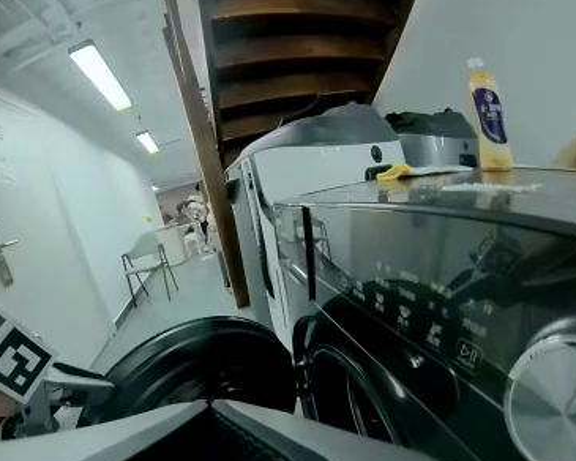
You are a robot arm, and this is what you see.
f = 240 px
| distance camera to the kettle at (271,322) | No kettle in view. |
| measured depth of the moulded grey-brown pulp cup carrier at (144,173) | Can't see any moulded grey-brown pulp cup carrier. |
